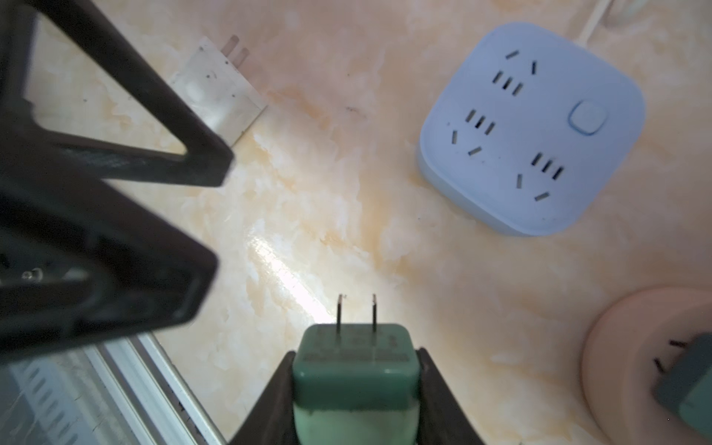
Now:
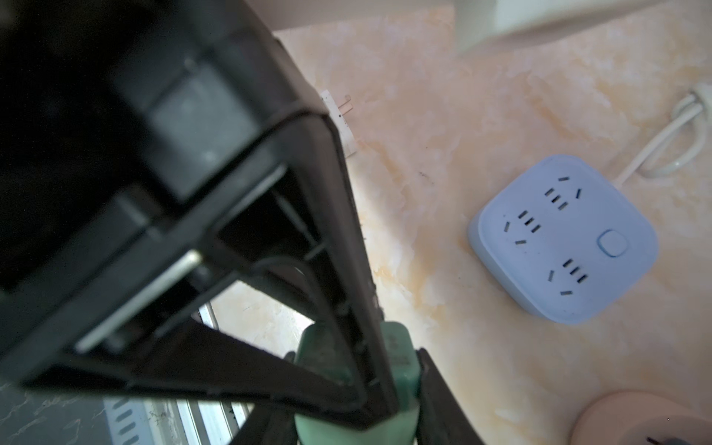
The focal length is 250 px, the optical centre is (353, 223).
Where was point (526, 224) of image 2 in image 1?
[477, 126]
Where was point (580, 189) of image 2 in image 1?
[535, 62]
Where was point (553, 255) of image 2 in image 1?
[517, 155]
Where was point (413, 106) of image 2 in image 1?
[322, 29]
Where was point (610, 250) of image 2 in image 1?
[586, 126]
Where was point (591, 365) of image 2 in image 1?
[590, 274]
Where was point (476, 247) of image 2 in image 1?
[427, 176]
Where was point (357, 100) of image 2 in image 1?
[254, 42]
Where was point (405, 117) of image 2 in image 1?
[315, 46]
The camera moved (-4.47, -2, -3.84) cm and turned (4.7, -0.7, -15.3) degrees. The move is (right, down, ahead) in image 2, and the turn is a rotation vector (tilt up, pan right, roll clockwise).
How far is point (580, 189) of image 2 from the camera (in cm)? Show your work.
In image 1: (535, 62)
Lens distortion: small, but non-square pixels can throw off triangulation
Estimated depth ≈ 18.2 cm
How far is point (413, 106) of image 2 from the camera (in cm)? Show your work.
In image 1: (322, 29)
Lens distortion: small, but non-square pixels can throw off triangulation
Estimated depth ≈ 24.4 cm
